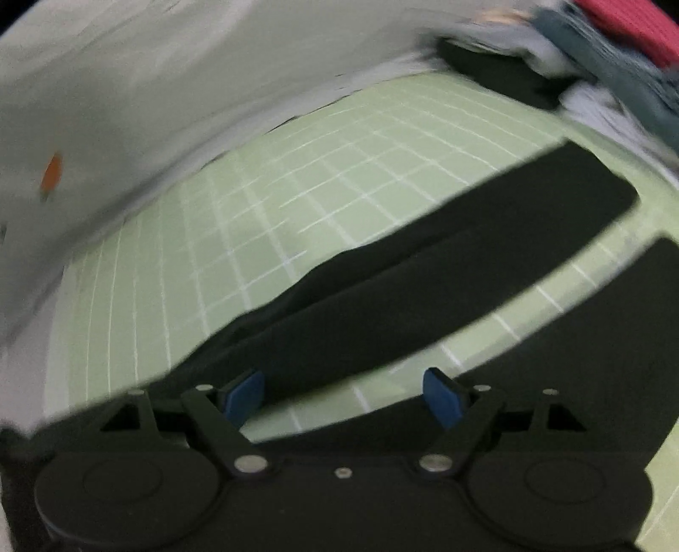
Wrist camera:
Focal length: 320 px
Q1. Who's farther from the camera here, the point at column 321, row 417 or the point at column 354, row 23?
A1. point at column 354, row 23

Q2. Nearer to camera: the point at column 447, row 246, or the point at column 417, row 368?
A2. point at column 417, row 368

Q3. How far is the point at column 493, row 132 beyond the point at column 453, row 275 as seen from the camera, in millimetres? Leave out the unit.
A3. 95

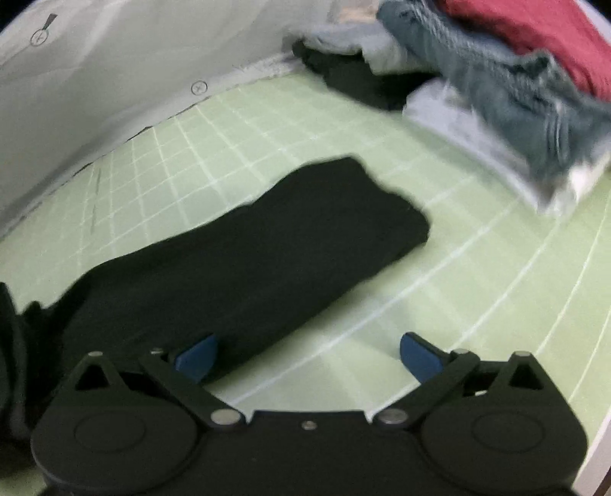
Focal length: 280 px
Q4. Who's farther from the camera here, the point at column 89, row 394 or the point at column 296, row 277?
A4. point at column 296, row 277

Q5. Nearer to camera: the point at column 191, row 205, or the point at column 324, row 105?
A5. point at column 191, row 205

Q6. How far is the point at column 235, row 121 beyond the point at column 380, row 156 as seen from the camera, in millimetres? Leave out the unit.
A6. 68

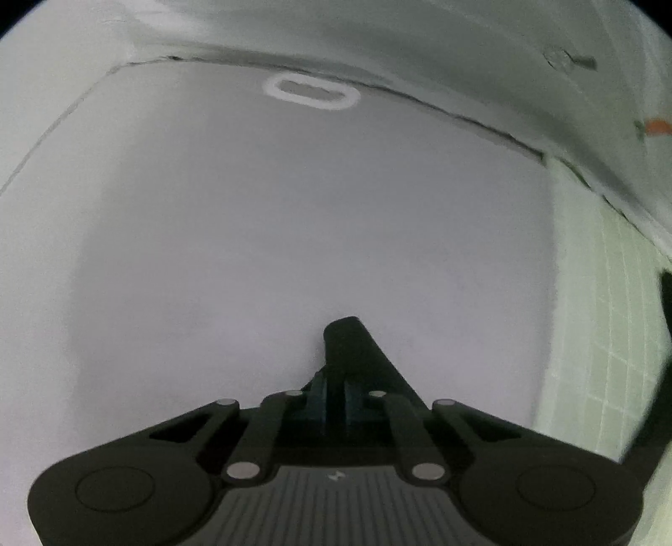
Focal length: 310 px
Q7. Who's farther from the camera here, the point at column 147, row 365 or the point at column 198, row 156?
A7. point at column 198, row 156

